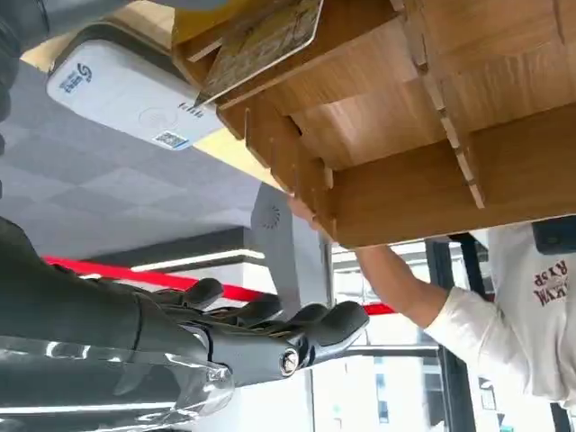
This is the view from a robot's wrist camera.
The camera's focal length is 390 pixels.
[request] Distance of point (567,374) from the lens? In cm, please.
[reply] 73 cm
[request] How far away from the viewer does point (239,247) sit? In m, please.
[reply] 3.71 m
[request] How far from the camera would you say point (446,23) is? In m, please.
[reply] 0.18 m
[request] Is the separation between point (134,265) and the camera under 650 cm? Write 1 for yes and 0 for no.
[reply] 1
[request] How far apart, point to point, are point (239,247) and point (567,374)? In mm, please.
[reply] 3137 mm
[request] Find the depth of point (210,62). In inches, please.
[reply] 7 in
